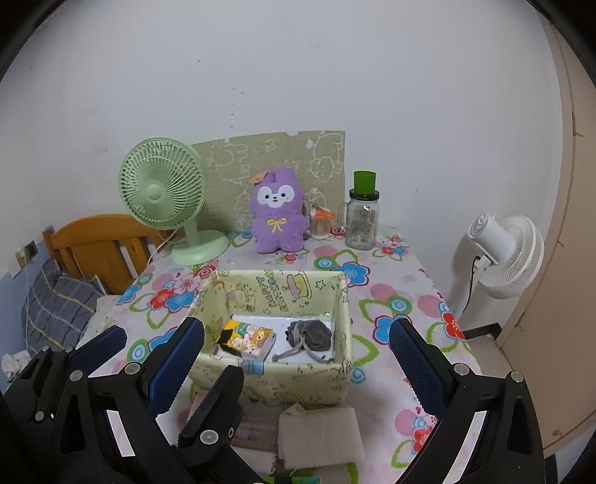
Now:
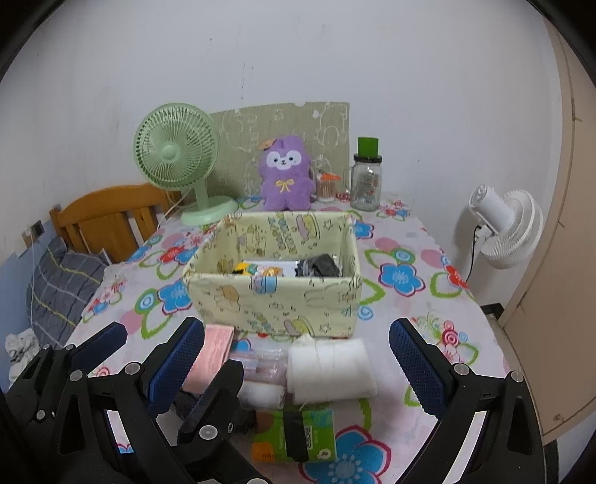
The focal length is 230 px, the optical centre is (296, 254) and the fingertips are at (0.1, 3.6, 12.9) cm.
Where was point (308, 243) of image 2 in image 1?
[299, 301]
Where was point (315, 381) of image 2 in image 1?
[304, 450]
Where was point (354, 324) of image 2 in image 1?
[344, 394]
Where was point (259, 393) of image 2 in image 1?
[251, 458]
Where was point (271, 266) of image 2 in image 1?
[261, 326]
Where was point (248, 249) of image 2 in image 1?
[237, 305]
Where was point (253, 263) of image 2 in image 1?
[242, 320]
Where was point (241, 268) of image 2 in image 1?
[230, 328]
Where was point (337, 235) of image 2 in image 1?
[330, 294]
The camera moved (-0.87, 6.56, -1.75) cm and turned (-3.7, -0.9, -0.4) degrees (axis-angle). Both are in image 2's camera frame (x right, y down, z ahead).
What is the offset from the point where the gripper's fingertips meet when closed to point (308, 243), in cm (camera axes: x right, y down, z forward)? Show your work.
In image 1: (299, 301)
Lens distortion: small
Without the rotation = (299, 301) rotated by (3.7, 0.9, 0.4) degrees = (302, 286)
Disparity in y = 286 - 243 = 43 px
Pixels from centre = 286 - 254 = 32 px
Depth = (focal length · move down - pixels from centre · move ahead) / disparity = (230 · 6.56 - 32 · (-1.75)) / 43 = (1508.8 - (-56)) / 43 = 1564.8 / 43 = 36.4 cm
Right of the camera ≈ 2.0 cm
Down from the camera ≈ -1.9 cm
Offset = (right, down, depth) - fingertips = (2.0, -1.9, 36.4) - (0.1, 3.6, 12.9) = (1.9, -5.5, 23.5) cm
Between the fingers? no
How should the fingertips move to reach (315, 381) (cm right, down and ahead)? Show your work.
In image 1: (304, 450)
Lens distortion: too large to triangulate
Depth by eye ≈ 20.2 cm
Right of the camera ≈ 1.9 cm
Down from the camera ≈ 12.5 cm
Offset = (right, down, depth) - fingertips = (1.9, 12.5, 20.2) - (0.1, 3.6, 12.9) = (1.8, 8.9, 7.3) cm
Between the fingers? no
